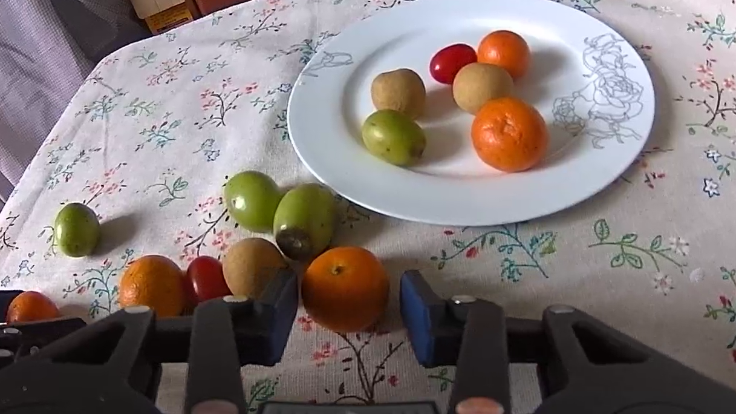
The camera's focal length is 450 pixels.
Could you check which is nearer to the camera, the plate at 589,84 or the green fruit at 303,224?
green fruit
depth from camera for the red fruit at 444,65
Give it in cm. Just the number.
24.0
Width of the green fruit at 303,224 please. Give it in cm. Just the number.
2.5
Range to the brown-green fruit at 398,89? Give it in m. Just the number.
0.220
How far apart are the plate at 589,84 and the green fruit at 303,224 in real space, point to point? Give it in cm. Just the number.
17.0
